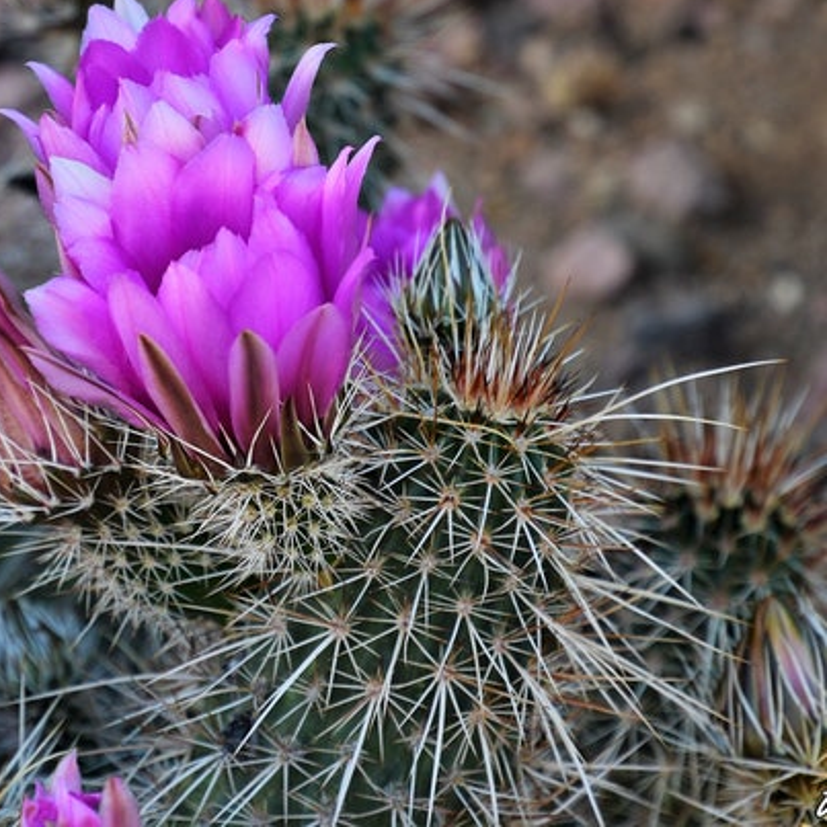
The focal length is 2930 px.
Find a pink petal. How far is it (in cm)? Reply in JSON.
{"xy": [253, 397], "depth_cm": 51.3}
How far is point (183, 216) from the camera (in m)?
0.51
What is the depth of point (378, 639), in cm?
55.4
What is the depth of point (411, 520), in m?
0.55
